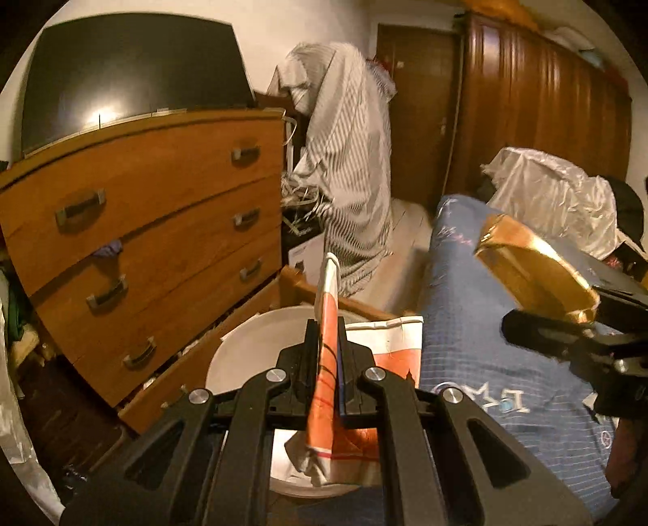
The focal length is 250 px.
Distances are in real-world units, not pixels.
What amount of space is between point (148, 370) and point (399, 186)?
2.67 m

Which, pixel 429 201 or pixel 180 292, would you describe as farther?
pixel 429 201

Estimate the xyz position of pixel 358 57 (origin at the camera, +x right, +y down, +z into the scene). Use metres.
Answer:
(0.180, -1.186, 1.009)

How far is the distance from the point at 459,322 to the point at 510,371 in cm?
13.3

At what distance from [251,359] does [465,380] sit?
30.2 cm

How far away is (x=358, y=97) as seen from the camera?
3.570 ft

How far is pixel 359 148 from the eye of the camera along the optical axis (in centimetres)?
119.0

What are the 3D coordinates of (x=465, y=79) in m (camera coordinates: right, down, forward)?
(1.156, -1.569, 1.359)

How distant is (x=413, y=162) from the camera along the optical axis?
7.647 ft

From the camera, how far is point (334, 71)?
1.00 m

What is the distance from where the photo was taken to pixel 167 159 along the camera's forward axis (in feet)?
1.29

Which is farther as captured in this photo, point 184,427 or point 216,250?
point 216,250

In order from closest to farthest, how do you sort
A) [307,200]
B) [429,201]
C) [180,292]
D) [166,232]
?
[166,232] → [180,292] → [307,200] → [429,201]

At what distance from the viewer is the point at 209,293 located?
2.113 feet

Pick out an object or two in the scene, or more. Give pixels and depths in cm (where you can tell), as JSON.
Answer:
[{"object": "striped cloth", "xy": [348, 161], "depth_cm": 118.2}, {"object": "blue cover", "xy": [506, 364], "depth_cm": 30.4}, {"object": "white bucket", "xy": [243, 344], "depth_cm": 30.8}, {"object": "dark screen", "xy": [121, 73]}, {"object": "flat orange-and-white paper packet", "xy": [326, 357]}]

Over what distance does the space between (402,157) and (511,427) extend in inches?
103.07

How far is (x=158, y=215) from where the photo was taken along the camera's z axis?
428 millimetres

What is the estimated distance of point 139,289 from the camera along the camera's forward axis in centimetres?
43.2
